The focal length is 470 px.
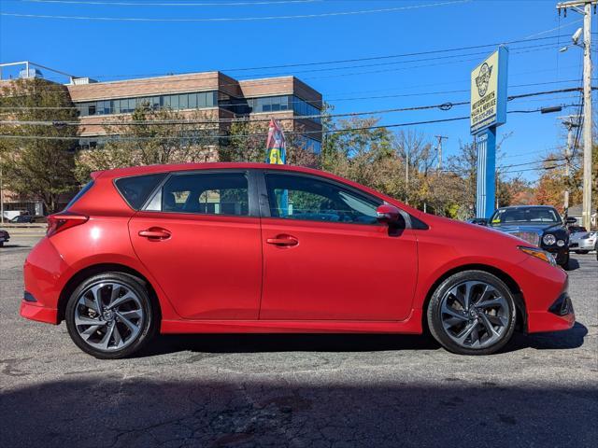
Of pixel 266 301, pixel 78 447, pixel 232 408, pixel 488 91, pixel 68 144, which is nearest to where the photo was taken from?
pixel 78 447

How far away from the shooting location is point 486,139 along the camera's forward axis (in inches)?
738

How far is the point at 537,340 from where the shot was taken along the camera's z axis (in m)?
4.70

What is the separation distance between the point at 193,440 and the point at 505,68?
60.0ft

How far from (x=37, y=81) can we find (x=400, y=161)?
3918 centimetres

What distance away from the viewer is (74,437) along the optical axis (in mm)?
2744

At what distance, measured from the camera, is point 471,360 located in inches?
159

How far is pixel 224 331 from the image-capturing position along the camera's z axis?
13.3ft

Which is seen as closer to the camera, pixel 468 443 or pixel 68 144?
pixel 468 443

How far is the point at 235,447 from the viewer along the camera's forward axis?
103 inches

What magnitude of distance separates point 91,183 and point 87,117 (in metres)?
52.8

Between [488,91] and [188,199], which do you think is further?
[488,91]

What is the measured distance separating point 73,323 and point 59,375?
45cm

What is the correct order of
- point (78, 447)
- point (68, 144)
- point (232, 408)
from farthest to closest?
1. point (68, 144)
2. point (232, 408)
3. point (78, 447)

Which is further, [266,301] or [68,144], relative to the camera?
[68,144]

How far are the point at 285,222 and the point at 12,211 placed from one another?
241 ft

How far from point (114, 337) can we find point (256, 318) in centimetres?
124

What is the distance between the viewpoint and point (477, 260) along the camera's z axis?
159 inches

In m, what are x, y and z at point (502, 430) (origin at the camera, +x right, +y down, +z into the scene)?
(1.22, 1.24, 2.82)

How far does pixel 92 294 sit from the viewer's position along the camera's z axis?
3996 mm

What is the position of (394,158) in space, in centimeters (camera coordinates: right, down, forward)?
(1050, -722, 5153)

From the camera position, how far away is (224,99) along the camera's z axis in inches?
1925

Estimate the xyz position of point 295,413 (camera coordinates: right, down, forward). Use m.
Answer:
(-0.02, 1.22, 3.04)
